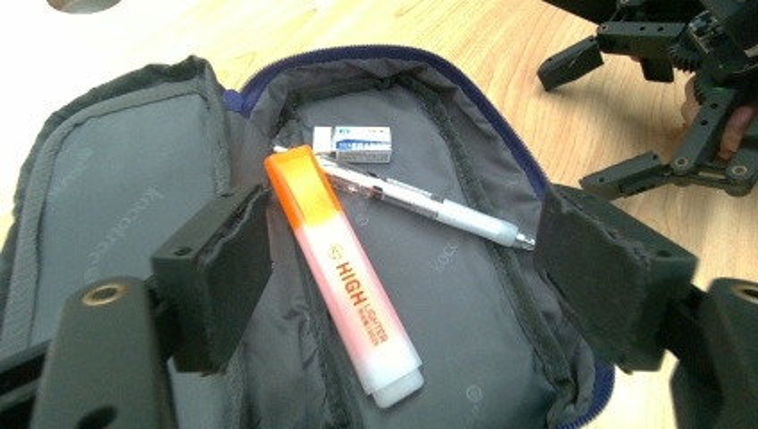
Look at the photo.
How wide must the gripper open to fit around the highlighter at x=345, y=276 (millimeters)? 24
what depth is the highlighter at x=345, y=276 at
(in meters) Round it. 0.17
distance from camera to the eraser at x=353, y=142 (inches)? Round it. 8
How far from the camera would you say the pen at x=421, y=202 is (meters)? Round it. 0.20
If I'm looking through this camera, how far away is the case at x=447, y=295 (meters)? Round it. 0.18
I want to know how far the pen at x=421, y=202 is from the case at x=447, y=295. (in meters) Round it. 0.05
